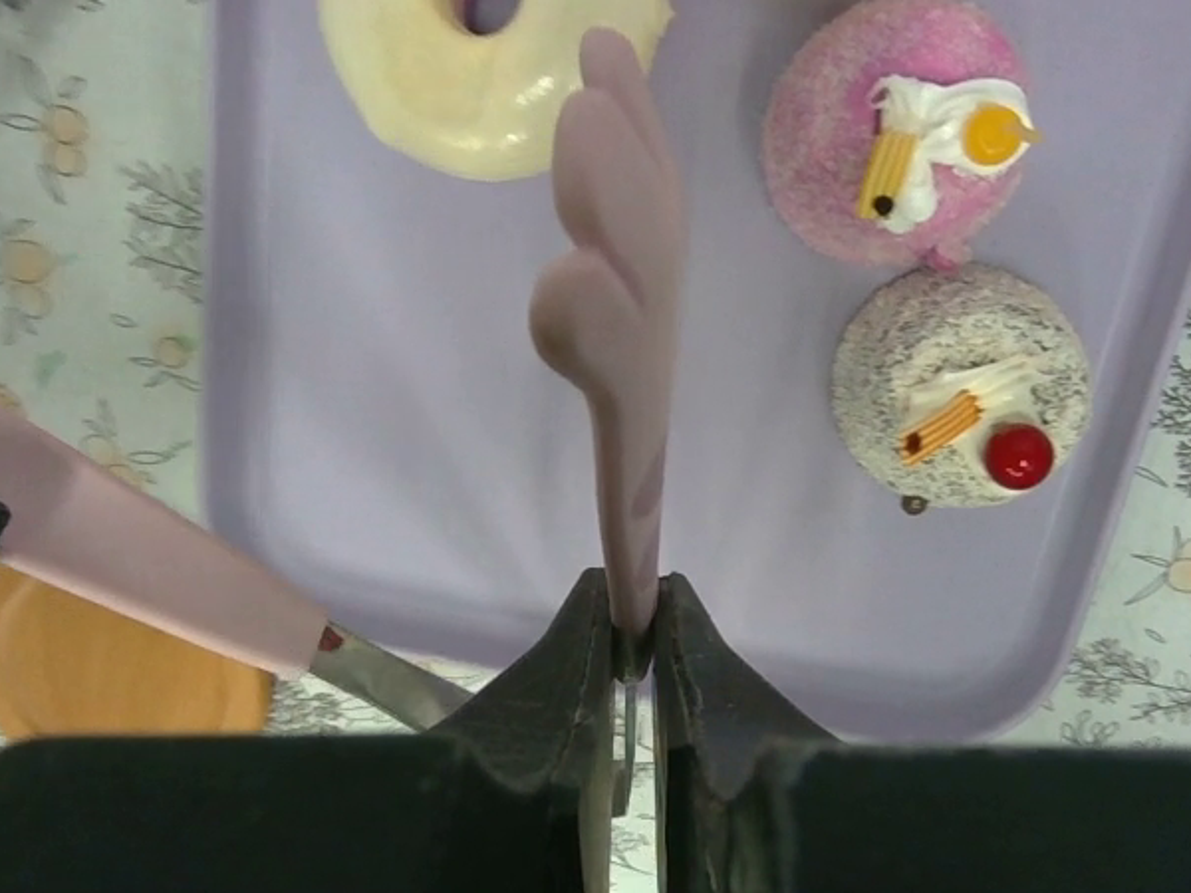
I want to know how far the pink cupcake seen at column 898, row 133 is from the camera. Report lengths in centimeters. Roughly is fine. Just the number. 16
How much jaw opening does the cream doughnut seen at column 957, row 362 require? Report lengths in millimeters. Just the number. 53
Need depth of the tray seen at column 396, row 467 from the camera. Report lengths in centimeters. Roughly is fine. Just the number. 22
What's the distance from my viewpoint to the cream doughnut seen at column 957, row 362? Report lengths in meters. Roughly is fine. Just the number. 0.17
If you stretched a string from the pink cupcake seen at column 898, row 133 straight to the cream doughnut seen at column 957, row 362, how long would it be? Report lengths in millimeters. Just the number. 46
